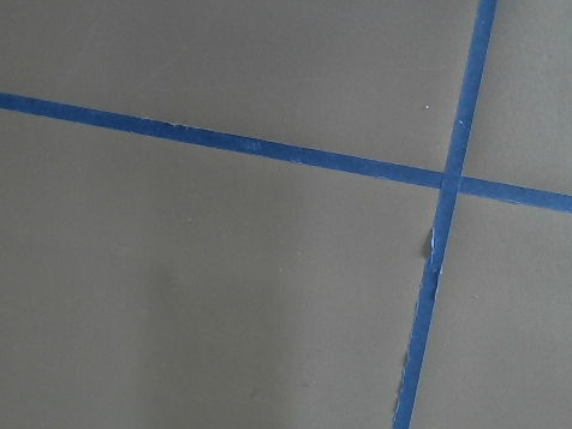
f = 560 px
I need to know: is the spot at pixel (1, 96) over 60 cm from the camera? No.
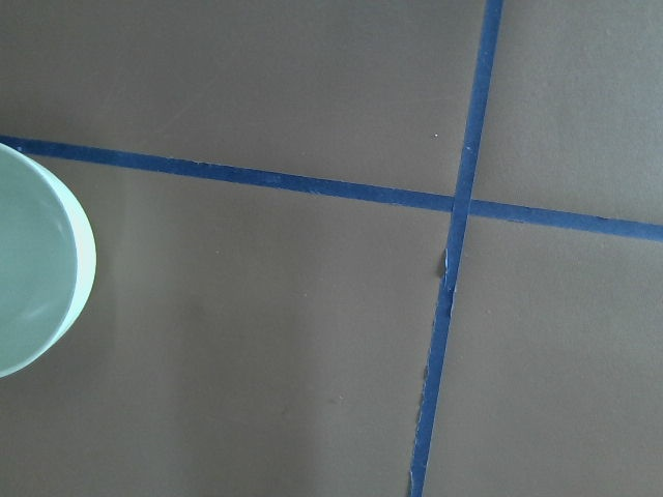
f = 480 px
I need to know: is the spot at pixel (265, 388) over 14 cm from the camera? Yes.
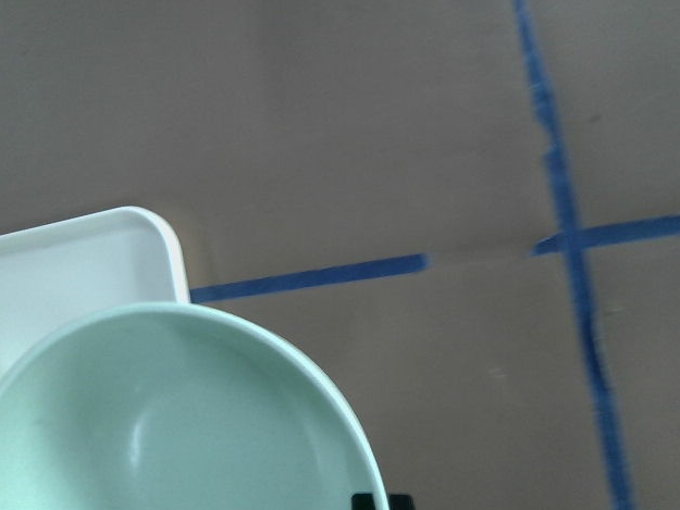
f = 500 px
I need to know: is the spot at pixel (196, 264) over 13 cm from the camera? Yes.
